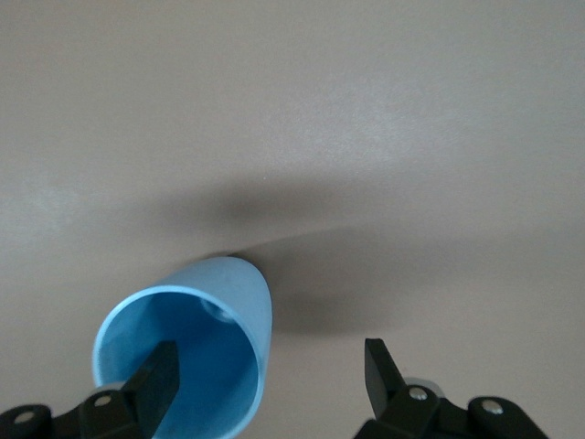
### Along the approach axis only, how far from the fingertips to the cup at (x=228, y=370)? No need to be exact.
4 centimeters

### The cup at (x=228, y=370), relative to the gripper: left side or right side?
Left

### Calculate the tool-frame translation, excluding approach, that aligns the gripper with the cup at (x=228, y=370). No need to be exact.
Left 3 centimeters / down 3 centimeters

